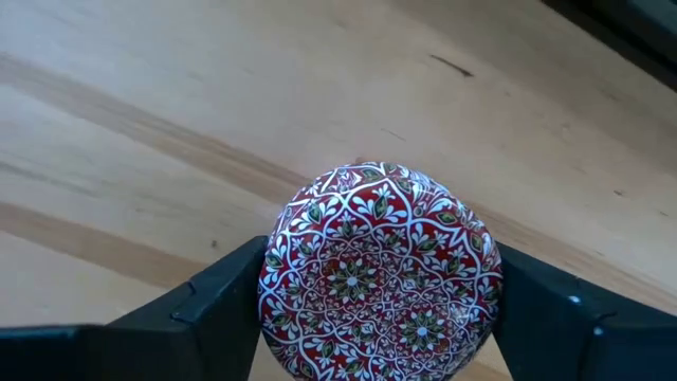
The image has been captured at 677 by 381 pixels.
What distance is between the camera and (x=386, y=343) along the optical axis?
0.276 feet

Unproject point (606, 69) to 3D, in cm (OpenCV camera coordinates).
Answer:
(9.0, -4.1, 11.7)

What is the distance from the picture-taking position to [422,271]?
8.0 centimetres

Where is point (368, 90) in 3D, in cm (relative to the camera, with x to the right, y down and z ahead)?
(0.8, -3.1, 10.8)

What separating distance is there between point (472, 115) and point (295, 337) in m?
0.087

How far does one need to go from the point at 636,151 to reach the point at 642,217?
2.7 cm

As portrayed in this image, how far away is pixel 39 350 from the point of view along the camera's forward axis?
3.4 cm

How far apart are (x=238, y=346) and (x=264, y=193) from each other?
0.159 ft

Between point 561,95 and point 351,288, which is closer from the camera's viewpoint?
point 351,288

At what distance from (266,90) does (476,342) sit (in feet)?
0.299

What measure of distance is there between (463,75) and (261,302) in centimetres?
9.2

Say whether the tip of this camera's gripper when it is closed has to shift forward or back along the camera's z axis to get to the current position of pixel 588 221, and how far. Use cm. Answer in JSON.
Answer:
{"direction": "forward", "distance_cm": 2.1}

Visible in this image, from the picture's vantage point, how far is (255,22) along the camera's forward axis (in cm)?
10.0

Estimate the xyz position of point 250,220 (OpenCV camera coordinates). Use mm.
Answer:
(-31, 10, 114)

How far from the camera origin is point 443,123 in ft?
0.374

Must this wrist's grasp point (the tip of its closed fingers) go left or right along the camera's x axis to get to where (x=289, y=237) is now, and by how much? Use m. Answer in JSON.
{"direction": "left", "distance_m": 0.023}

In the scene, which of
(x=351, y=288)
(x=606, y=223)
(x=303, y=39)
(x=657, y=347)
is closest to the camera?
(x=657, y=347)

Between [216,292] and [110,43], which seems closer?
[216,292]

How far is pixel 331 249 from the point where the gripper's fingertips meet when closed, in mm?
34

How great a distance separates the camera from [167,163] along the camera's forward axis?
0.106 meters

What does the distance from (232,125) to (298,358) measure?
6.9cm

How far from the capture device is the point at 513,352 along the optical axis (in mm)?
83

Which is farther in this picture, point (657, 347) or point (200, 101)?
point (200, 101)

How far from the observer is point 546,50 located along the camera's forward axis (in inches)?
4.43

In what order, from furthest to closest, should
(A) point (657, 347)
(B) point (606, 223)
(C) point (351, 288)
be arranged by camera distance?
1. (B) point (606, 223)
2. (C) point (351, 288)
3. (A) point (657, 347)

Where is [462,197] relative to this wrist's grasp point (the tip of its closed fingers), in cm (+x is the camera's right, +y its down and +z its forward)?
(3.1, -1.6, 1.2)

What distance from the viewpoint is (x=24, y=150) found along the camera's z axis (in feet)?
0.328
